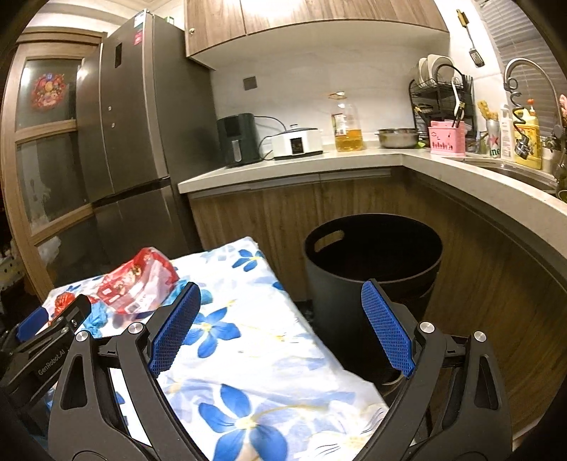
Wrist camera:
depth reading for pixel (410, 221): 35 cm
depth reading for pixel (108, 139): 77 cm
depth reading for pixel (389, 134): 99 cm
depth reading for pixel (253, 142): 117 cm
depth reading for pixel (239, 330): 28 cm
